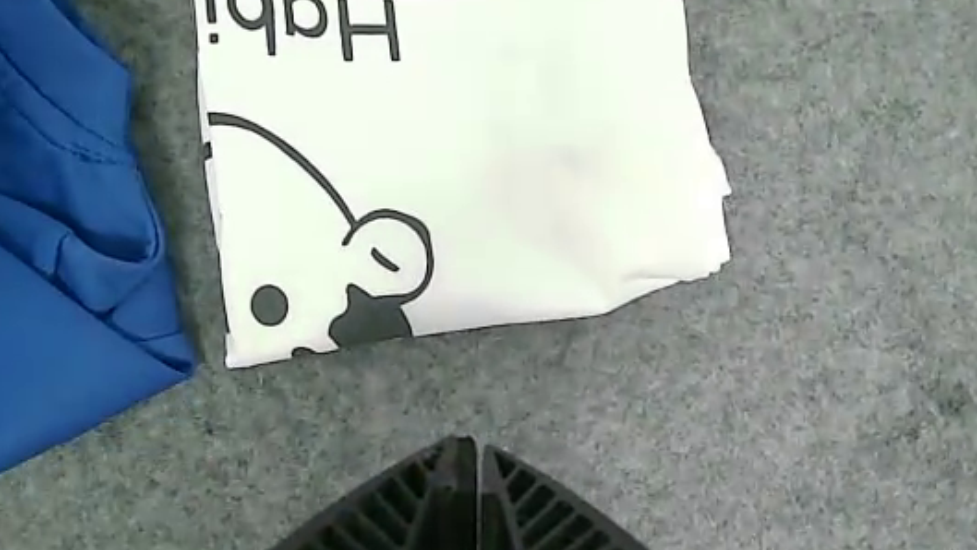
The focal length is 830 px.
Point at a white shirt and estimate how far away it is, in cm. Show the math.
Position in the image: (462, 106)
Edge pixels: (201, 127), (690, 72)
Apparent size = sqrt((690 - 201)^2 + (127 - 72)^2) = 492 px
True size: about 13.8 cm
Distance from the camera = focal length * true size / apparent size = 830 * 13.8 / 492 = 23.3 cm
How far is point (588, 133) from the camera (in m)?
0.245
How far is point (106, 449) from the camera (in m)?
0.230
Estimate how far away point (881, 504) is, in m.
0.278
